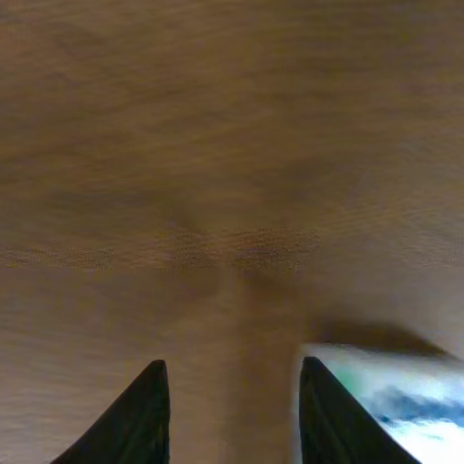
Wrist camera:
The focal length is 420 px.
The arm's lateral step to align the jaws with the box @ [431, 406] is 6.2 centimetres right.
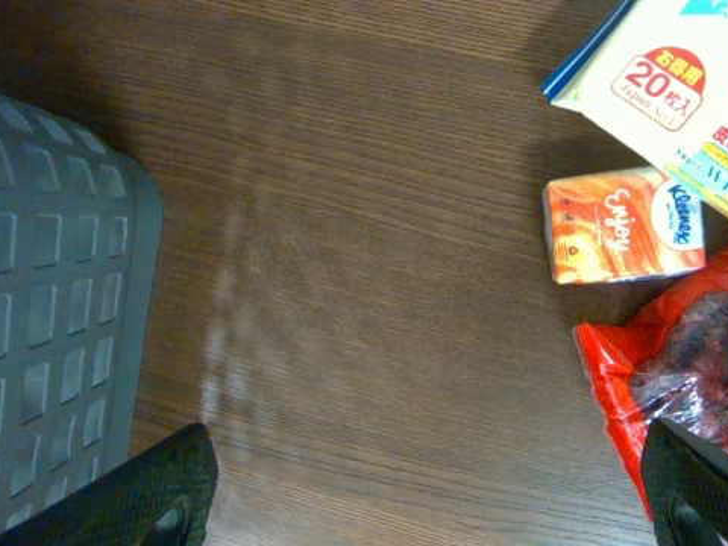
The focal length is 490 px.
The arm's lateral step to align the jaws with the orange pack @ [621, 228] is 9.6 centimetres right.
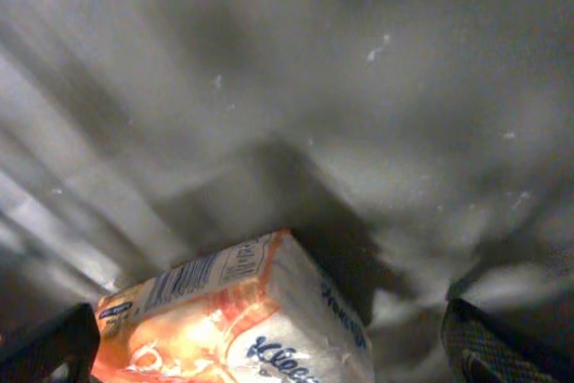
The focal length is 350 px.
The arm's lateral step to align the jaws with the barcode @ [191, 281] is 1.9 centimetres left.
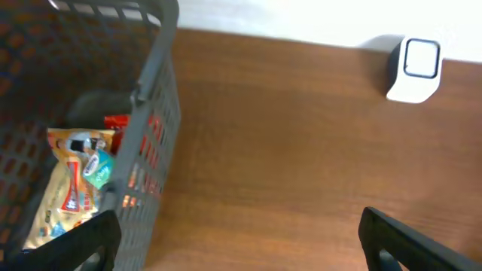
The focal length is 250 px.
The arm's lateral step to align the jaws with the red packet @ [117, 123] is 23.9 centimetres left.
